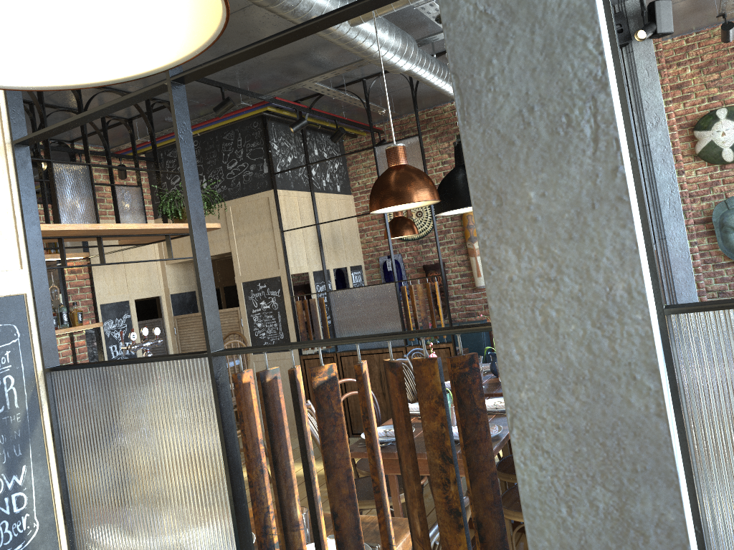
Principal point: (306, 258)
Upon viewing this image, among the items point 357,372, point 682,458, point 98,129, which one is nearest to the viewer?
point 682,458

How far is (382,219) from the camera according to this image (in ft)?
25.3

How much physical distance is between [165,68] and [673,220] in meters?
5.00

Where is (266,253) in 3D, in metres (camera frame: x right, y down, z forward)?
(-0.42, -0.06, 6.48)

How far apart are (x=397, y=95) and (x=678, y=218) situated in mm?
2954

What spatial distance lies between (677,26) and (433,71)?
2.69 meters

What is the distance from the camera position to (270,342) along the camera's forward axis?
21.3ft

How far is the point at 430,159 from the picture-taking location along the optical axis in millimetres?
7362

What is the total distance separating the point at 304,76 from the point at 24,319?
4192 mm

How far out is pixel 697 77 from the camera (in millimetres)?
5985

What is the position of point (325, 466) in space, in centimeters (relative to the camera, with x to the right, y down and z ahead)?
(4, 44, 134)

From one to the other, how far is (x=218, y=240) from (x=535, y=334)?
5957 mm

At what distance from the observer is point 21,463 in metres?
1.72

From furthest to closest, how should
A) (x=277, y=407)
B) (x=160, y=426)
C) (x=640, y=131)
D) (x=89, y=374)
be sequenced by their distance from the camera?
(x=640, y=131), (x=89, y=374), (x=160, y=426), (x=277, y=407)

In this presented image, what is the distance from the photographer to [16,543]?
1678 millimetres

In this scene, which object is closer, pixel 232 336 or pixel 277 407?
pixel 277 407

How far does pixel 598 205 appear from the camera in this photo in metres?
0.93

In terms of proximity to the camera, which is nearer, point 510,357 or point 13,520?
point 510,357

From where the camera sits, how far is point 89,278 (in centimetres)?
637

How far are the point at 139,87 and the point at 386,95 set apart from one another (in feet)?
8.69

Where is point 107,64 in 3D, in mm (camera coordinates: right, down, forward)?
(-259, -252, 819)

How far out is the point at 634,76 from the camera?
4.90 meters
